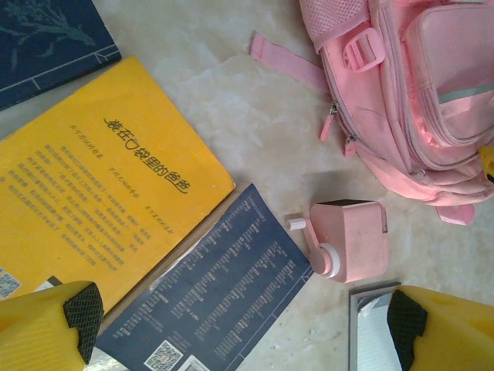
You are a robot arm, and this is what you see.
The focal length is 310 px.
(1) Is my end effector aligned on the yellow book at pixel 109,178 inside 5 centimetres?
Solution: No
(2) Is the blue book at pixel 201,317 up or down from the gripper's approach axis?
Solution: Down
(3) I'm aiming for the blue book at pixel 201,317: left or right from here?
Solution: Left
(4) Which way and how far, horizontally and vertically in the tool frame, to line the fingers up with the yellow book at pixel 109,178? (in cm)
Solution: 10.6 centimetres left and 2.5 centimetres down
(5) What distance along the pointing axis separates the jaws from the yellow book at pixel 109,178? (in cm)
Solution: 14.7 centimetres
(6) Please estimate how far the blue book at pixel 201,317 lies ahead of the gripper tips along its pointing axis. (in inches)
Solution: 5.0 inches
